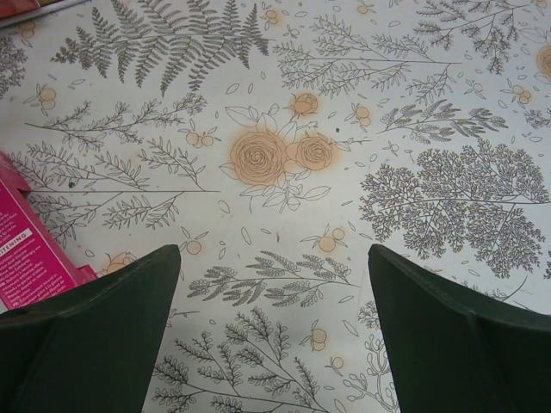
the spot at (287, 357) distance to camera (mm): 212
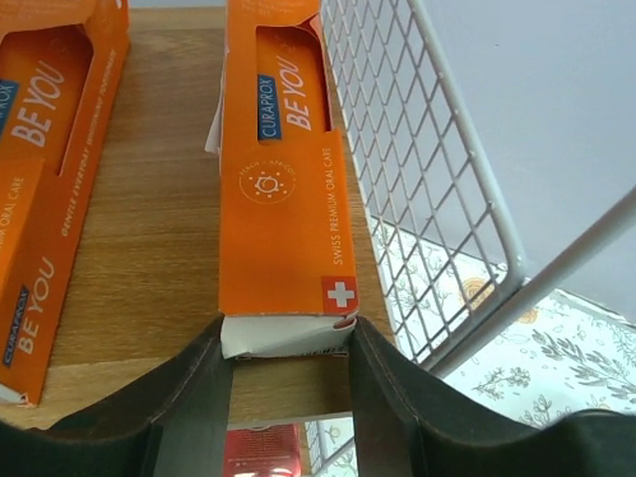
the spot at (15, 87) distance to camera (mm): 160
